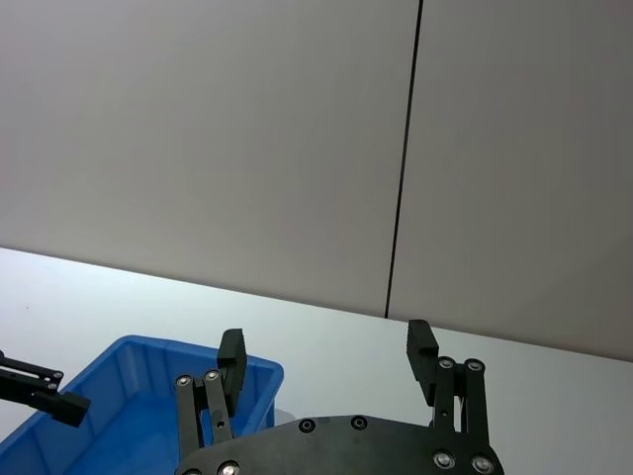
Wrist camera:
The range from the camera to the point at x=582, y=111 is 0.411 meters.
The point at x=233, y=290 appears at a camera distance of 0.625 meters.
The camera depth at the point at x=406, y=47 is 0.436 meters.
Taking depth into account, the point at x=330, y=203 and the point at x=406, y=47 are 0.207 meters apart.
The point at x=377, y=321 lies at roughly 0.555 meters from the camera.
The straight-line distance between the point at x=236, y=76 and the point at x=582, y=111 is 0.400 meters.
From the look of it, the point at x=236, y=76 is 0.496 meters from the camera.
